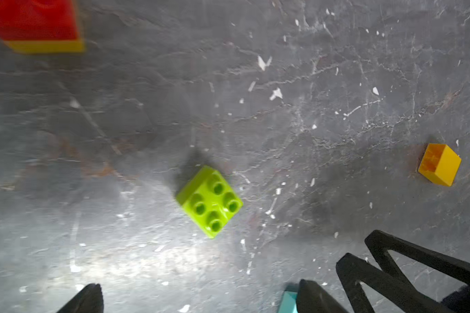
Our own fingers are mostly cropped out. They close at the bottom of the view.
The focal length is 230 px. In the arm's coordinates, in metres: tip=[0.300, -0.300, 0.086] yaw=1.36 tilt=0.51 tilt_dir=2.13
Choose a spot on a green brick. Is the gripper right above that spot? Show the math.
Green brick: pixel (207, 197)
Spot straight below the gripper: (163, 234)
Error right in the picture ~ 0.023 m
Error up in the picture ~ 0.027 m
Picture right, in the arm's axes = (cos(yaw), sin(yaw)) = (cos(1.36), sin(1.36)) = (0.209, 0.978)
Picture up, in the arm's axes = (-sin(yaw), cos(yaw)) = (-0.978, 0.209)
Move = error right * picture right + error up * picture up = 0.023 * (0.209, 0.978) + 0.027 * (-0.978, 0.209) = (-0.022, 0.028) m
New position = tip + move = (0.300, -0.300) + (-0.022, 0.028) = (0.278, -0.272) m
Distance to move = sqrt((-0.022)**2 + 0.028**2) = 0.036 m
Lined up (within 0.02 m)? 0.036 >= 0.02, so no
